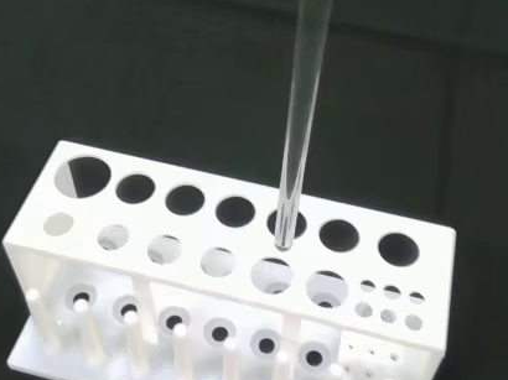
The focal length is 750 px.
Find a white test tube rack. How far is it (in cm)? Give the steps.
Position in the image: (238, 291)
Opposite edges: (5, 250), (445, 349)
Apparent size = sqrt((445 - 5)^2 + (349 - 250)^2) = 451 px
Real size: about 23.2 cm
Distance from the camera = focal length * real size / apparent size = 750 * 23.2 / 451 = 38.6 cm
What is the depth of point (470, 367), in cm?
45.6
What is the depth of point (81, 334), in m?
0.45
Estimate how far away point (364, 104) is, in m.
0.59
